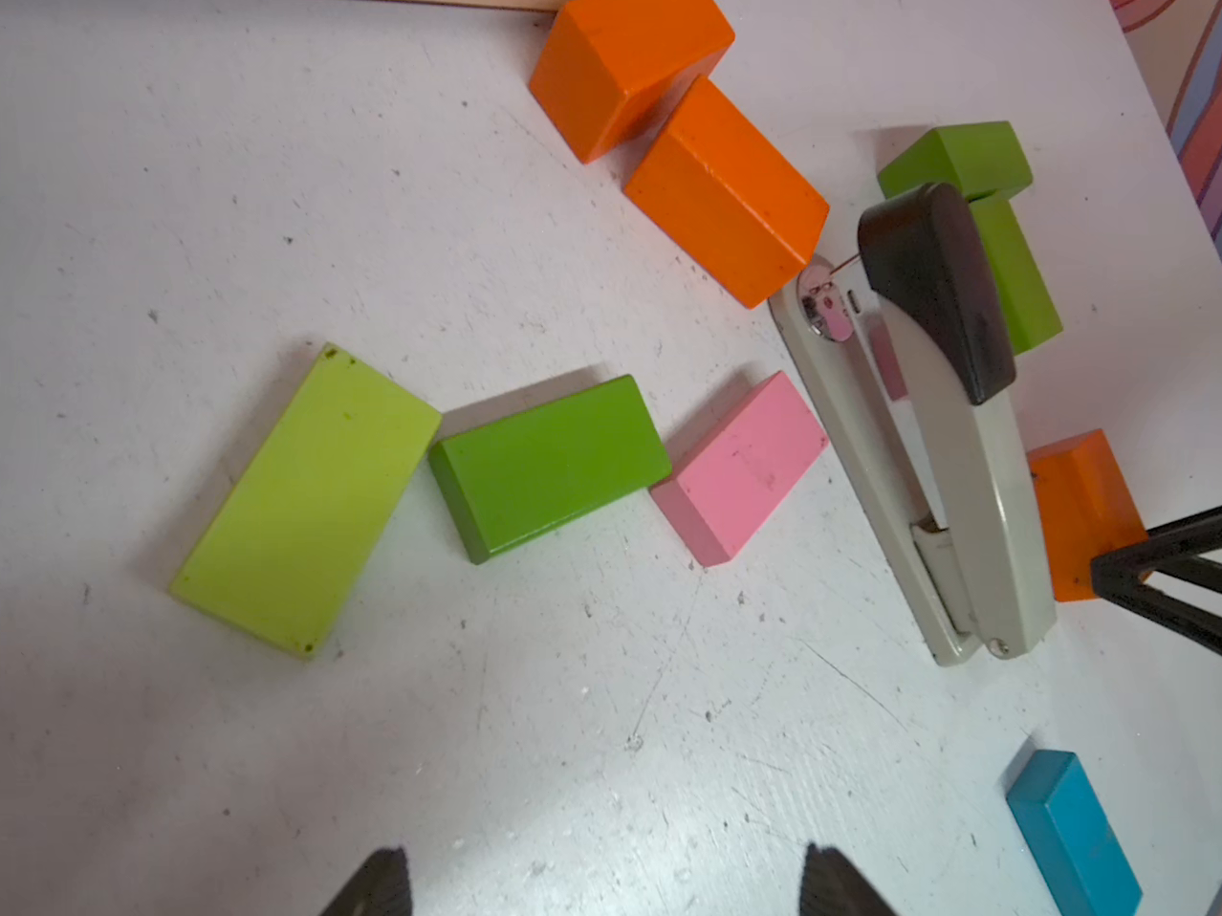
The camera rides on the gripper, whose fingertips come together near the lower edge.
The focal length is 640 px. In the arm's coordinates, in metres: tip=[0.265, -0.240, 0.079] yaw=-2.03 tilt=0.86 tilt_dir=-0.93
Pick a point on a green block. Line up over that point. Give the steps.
Green block: pixel (269, 574)
Going straight down, the gripper lands at: (472, 825)
Error right in the image ≈ -0.049 m
Error up in the image ≈ 0.049 m
Image right, in the arm's axes = (cos(yaw), sin(yaw)) = (cos(-2.03), sin(-2.03)) = (-0.443, -0.896)
Image up, in the arm's axes = (-sin(yaw), cos(yaw)) = (0.896, -0.443)
Move = error right · image right + error up · image up = -0.049 · (-0.443, -0.896) + 0.049 · (0.896, -0.443) = (0.066, 0.022) m
Target = tip + move = (0.265, -0.240) + (0.066, 0.022) = (0.331, -0.218) m
Distance to move = √(0.066² + 0.022²) = 0.070 m
Lined up already (within 0.02 m)? 0.070 ≥ 0.02, so no
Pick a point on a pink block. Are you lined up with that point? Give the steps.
Pink block: pixel (734, 478)
Going straight down, the gripper lands at: (472, 825)
Error right in the image ≈ 0.069 m
Error up in the image ≈ 0.086 m
Image right, in the arm's axes = (cos(yaw), sin(yaw)) = (cos(-2.03), sin(-2.03)) = (-0.443, -0.896)
Image up, in the arm's axes = (-sin(yaw), cos(yaw)) = (0.896, -0.443)
Move = error right · image right + error up · image up = 0.069 · (-0.443, -0.896) + 0.086 · (0.896, -0.443) = (0.046, -0.100) m
Target = tip + move = (0.265, -0.240) + (0.046, -0.100) = (0.311, -0.340) m
Distance to move = √(0.046² + (-0.100)²) = 0.110 m
Lined up (within 0.02 m)? 0.110 ≥ 0.02, so no
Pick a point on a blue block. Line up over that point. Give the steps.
Blue block: pixel (1053, 801)
Going straight down, the gripper lands at: (472, 825)
Error right in the image ≈ 0.207 m
Error up in the image ≈ -0.004 m
Image right, in the arm's axes = (cos(yaw), sin(yaw)) = (cos(-2.03), sin(-2.03)) = (-0.443, -0.896)
Image up, in the arm's axes = (-sin(yaw), cos(yaw)) = (0.896, -0.443)
Move = error right · image right + error up · image up = 0.207 · (-0.443, -0.896) + (-0.004) · (0.896, -0.443) = (-0.095, -0.184) m
Target = tip + move = (0.265, -0.240) + (-0.095, -0.184) = (0.170, -0.424) m
Distance to move = √((-0.095)² + (-0.184)²) = 0.207 m
Lined up already (within 0.02 m)? 0.207 ≥ 0.02, so no
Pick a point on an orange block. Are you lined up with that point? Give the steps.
Orange block: pixel (639, 36)
Going straight down, the gripper lands at: (472, 825)
Error right in the image ≈ 0.029 m
Error up in the image ≈ 0.202 m
Image right, in the arm's axes = (cos(yaw), sin(yaw)) = (cos(-2.03), sin(-2.03)) = (-0.443, -0.896)
Image up, in the arm's axes = (-sin(yaw), cos(yaw)) = (0.896, -0.443)
Move = error right · image right + error up · image up = 0.029 · (-0.443, -0.896) + 0.202 · (0.896, -0.443) = (0.168, -0.115) m
Target = tip + move = (0.265, -0.240) + (0.168, -0.115) = (0.433, -0.355) m
Distance to move = √(0.168² + (-0.115)²) = 0.204 m
Lined up (within 0.02 m)? 0.204 ≥ 0.02, so no
